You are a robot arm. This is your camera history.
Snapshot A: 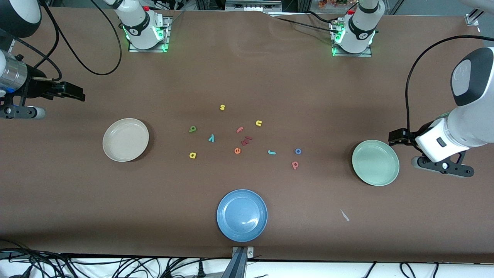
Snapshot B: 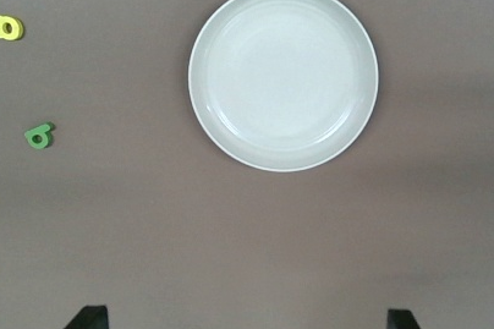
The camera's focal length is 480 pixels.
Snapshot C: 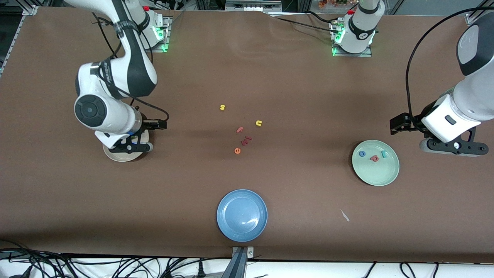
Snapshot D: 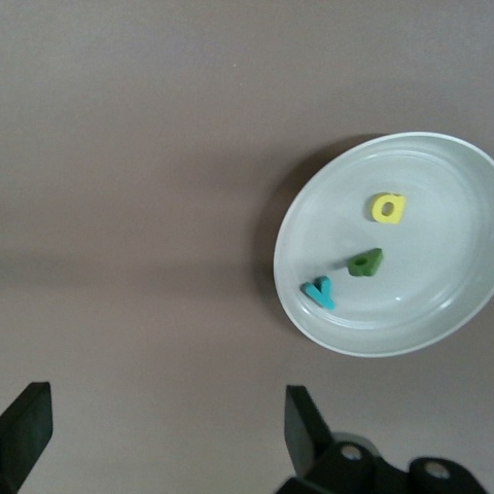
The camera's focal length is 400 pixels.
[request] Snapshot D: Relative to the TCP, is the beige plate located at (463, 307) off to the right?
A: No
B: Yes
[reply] B
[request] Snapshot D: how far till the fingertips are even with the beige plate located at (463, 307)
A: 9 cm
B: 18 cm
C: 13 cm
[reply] B
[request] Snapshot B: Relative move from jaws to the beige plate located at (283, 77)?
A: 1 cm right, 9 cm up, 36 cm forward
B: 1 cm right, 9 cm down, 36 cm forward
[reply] A
